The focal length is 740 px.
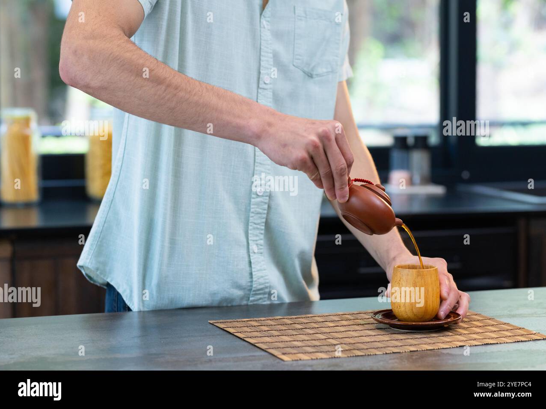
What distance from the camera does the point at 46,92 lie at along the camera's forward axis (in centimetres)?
279

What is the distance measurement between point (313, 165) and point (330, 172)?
0.03 m

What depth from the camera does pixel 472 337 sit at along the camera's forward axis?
1.13m

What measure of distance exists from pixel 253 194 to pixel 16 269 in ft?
3.34

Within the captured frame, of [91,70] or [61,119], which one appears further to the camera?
[61,119]

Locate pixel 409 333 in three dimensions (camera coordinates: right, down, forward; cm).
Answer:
(21, 20, 116)

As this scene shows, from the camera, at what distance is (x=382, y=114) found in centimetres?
313

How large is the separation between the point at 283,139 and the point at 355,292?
4.43 ft

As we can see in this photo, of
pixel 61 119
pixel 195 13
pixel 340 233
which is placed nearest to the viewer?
pixel 195 13

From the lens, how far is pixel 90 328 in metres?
1.20

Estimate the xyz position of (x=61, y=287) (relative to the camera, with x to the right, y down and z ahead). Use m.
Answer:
(-0.62, 0.24, 2.18)

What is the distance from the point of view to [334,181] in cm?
112

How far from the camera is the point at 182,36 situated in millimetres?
1359

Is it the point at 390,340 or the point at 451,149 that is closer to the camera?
the point at 390,340

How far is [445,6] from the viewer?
314cm

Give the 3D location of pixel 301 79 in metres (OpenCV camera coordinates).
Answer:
(0.06, -0.25, 1.50)

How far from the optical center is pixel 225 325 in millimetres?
1197

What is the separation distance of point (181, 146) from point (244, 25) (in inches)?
10.5

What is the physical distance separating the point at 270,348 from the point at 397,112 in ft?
7.36

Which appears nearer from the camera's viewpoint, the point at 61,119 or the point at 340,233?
the point at 340,233

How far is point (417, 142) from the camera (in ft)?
9.67

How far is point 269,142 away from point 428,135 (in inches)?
76.9

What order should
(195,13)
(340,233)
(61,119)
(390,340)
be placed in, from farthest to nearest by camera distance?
1. (61,119)
2. (340,233)
3. (195,13)
4. (390,340)
